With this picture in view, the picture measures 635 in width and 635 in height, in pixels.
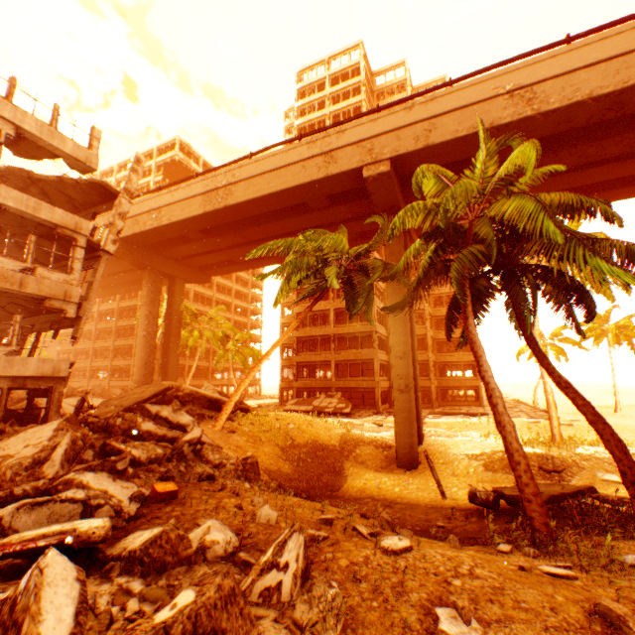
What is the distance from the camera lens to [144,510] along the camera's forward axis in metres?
5.64

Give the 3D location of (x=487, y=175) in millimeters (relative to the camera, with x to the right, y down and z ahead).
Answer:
(6042, -5055, 11273)

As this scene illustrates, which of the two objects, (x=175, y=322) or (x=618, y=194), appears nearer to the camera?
(x=618, y=194)

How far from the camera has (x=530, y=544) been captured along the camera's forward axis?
6.57m

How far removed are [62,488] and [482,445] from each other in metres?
20.6

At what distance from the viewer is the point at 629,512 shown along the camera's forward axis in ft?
28.2

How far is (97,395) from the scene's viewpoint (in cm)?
3309

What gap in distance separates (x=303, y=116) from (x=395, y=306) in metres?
42.3

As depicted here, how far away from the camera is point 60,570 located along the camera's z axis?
2256 millimetres

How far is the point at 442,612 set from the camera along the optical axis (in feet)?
11.8

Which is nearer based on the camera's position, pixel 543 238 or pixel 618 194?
pixel 543 238

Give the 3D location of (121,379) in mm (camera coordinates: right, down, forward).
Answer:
(-28873, 9137, 46781)

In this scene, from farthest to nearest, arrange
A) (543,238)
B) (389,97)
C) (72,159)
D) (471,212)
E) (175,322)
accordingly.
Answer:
(389,97)
(175,322)
(72,159)
(471,212)
(543,238)

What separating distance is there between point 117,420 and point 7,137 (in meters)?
12.4

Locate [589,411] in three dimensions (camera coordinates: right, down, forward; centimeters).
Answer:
(768, 264, 895)

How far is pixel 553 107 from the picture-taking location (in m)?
15.2

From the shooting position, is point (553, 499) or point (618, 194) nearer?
point (553, 499)

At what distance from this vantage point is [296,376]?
37.6m

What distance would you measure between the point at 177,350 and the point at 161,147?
1547 inches

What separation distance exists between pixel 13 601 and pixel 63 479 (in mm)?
4693

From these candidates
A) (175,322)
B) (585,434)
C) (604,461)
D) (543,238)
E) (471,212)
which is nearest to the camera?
(543,238)

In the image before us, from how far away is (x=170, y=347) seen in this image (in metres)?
32.4

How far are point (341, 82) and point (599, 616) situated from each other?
52709 millimetres
